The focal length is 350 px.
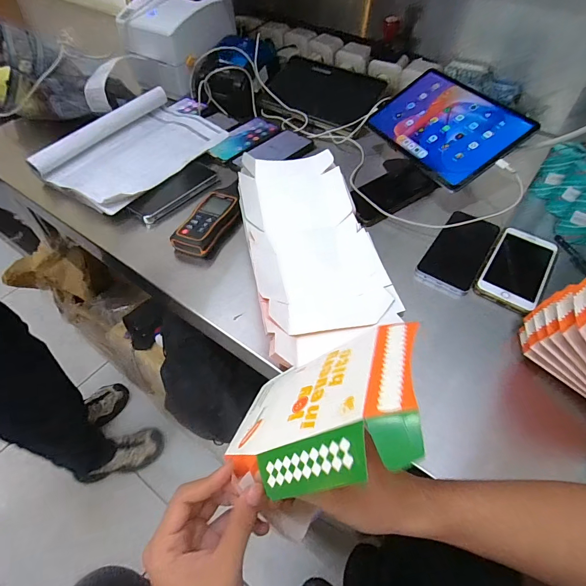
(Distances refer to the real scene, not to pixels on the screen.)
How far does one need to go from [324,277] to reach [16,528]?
3.707 feet

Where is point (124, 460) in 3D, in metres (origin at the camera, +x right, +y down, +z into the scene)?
(-0.498, 0.497, 1.049)

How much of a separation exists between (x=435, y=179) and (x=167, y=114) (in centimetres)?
54.1

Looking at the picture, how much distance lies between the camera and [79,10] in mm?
1761

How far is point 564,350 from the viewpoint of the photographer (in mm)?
370

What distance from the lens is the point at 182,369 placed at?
569 mm

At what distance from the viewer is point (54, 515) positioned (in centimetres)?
97.2

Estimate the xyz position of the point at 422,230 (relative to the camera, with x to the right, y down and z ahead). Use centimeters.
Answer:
(20.4, -9.8, 55.8)

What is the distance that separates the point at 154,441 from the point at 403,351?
1.05 meters

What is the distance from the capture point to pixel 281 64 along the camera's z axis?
83.4 cm

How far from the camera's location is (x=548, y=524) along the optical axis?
0.27m

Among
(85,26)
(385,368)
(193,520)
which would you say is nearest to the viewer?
(385,368)

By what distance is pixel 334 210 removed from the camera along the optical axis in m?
0.54

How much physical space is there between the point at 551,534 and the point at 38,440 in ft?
3.39

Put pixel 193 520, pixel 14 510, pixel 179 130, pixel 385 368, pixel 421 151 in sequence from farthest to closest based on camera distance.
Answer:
pixel 14 510 → pixel 179 130 → pixel 421 151 → pixel 193 520 → pixel 385 368

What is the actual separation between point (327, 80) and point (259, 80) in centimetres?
15.9

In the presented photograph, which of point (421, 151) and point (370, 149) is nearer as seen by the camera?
point (421, 151)

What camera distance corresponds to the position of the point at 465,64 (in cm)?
75.7

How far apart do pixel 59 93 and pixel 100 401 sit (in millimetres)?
898

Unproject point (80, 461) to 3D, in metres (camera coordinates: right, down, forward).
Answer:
(-0.604, 0.479, 1.008)

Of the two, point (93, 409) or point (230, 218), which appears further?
point (93, 409)

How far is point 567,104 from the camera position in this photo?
976mm

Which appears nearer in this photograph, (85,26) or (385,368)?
(385,368)
